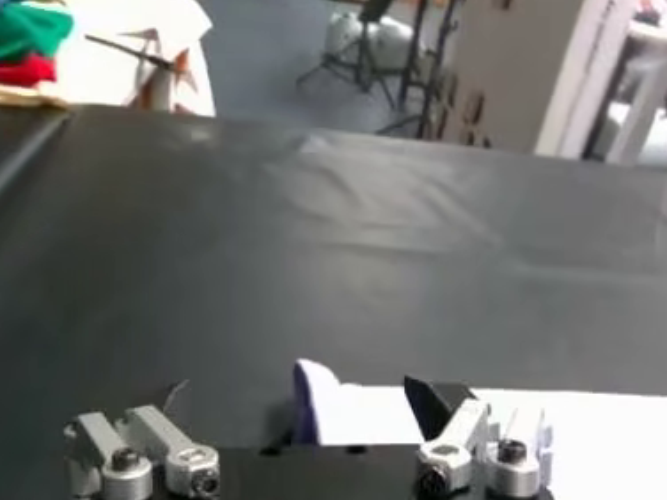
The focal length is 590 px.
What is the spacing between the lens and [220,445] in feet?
0.828

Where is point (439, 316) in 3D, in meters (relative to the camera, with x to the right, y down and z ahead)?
(0.060, 0.039, 0.346)

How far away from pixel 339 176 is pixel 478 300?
0.546ft

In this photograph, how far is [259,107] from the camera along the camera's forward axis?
284.5 cm

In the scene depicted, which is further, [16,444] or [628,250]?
[628,250]

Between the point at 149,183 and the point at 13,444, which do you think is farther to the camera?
the point at 149,183

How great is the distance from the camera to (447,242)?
0.418 meters

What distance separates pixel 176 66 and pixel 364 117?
193.7 centimetres

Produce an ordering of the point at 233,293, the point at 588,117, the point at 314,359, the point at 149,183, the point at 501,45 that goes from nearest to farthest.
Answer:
the point at 314,359 → the point at 233,293 → the point at 149,183 → the point at 588,117 → the point at 501,45

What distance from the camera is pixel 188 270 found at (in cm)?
34.2

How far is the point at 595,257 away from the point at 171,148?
33.5 centimetres

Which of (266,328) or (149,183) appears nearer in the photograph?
(266,328)

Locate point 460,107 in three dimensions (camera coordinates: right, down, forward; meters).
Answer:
(0.378, -0.431, 1.809)

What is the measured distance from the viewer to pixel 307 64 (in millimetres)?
3542

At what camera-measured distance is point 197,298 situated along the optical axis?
0.322m

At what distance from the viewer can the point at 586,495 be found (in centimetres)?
23.7

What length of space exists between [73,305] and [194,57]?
2.888ft

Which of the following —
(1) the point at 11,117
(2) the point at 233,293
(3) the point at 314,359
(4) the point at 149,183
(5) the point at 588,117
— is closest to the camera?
(3) the point at 314,359

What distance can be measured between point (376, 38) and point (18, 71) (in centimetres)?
327.6

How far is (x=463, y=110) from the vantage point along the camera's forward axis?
176.6 cm

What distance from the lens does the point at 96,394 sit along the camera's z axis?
0.256m

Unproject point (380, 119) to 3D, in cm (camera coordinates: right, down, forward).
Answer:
(22.7, -65.2, 296.1)

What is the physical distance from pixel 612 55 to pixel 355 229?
107.0 centimetres
